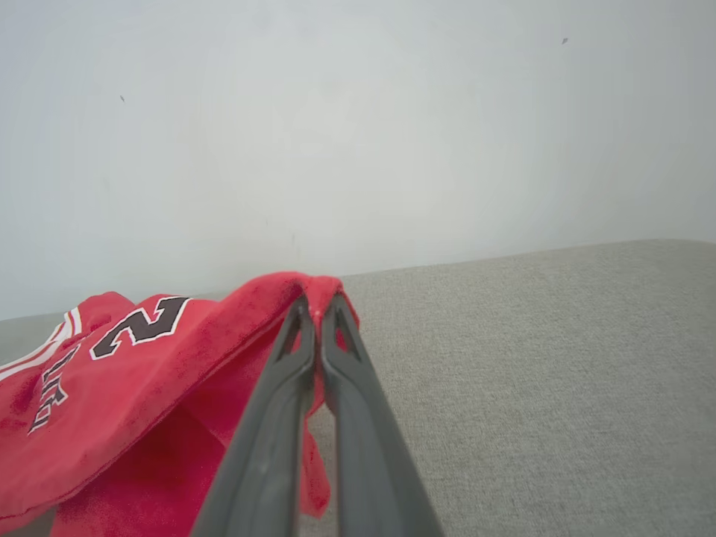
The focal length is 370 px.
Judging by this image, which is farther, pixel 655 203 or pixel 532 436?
pixel 655 203

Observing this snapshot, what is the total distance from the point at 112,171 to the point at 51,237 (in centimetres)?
18.6

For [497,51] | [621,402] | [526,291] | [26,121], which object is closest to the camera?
[621,402]

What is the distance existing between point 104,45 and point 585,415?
664 millimetres

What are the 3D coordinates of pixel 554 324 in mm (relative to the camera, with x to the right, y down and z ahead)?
(151, 44, 288)

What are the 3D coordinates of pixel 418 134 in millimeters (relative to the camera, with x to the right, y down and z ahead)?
(79, -178, 508)

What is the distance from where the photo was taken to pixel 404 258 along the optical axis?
1.900 ft

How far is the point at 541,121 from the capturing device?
1.623ft

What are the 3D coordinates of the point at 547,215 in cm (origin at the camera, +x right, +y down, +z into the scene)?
(26.7, -7.4, 54.2)

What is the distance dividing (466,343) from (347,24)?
40.8cm

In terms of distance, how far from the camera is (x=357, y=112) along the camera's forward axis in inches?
19.70

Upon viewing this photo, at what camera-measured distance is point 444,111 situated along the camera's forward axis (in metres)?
0.496

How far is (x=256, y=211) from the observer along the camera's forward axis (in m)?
0.561

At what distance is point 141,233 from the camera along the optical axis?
58.4cm

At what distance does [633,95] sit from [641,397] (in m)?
0.424

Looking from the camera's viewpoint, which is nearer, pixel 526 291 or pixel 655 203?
pixel 526 291

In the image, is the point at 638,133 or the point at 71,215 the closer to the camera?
the point at 638,133

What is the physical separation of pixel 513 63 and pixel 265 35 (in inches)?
12.11

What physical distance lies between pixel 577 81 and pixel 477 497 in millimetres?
499

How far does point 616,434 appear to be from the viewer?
0.652ft

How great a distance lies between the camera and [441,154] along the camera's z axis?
51.7 cm

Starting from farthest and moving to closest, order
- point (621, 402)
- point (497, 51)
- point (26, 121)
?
point (26, 121), point (497, 51), point (621, 402)

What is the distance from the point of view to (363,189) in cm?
54.1
